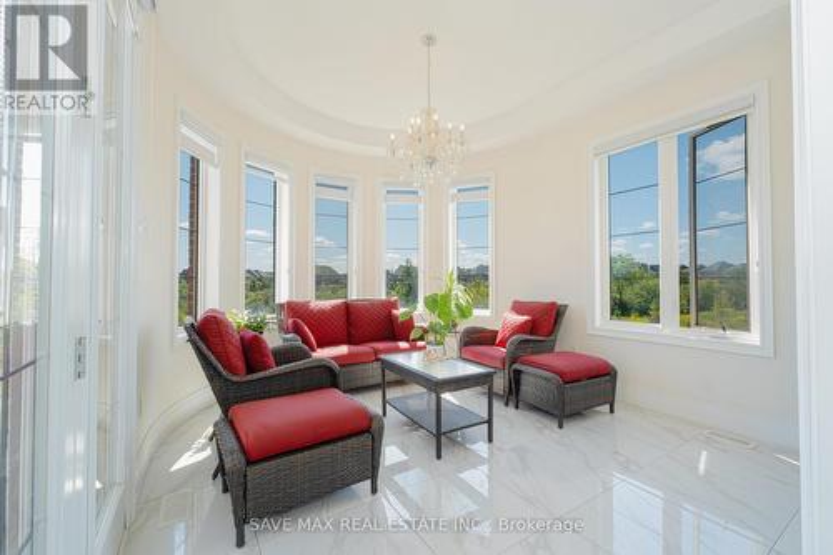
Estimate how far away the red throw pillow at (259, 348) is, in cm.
232.6
